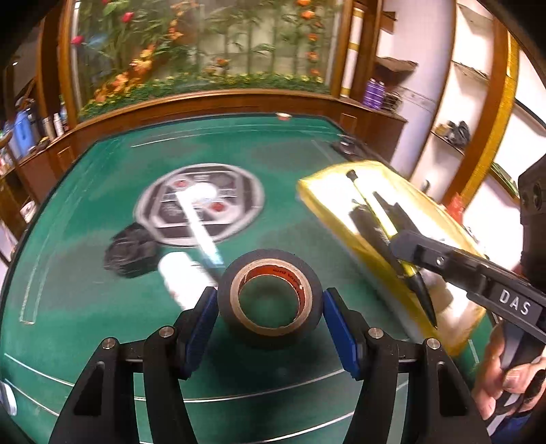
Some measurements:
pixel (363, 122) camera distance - 117.7 centimeters
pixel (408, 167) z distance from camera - 127.8 centimeters
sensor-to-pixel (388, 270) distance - 17.8 centimeters
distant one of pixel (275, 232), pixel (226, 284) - Pixel (275, 232)
